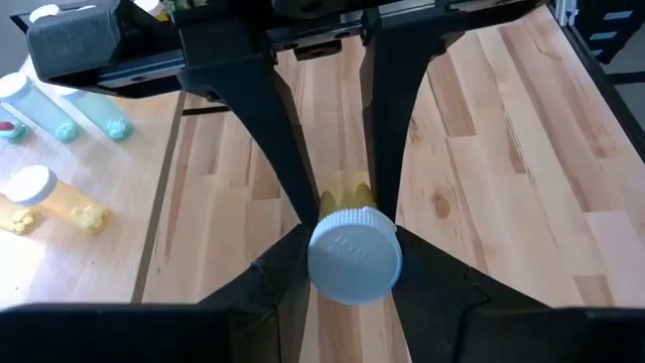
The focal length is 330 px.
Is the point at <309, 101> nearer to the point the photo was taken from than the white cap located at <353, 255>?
no
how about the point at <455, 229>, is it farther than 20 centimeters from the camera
yes
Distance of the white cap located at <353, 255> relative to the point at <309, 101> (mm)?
approx. 432 millimeters
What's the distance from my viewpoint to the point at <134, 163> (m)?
approx. 0.281 meters
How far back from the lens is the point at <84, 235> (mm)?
approx. 251 millimeters
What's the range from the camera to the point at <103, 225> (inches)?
approx. 9.9 inches
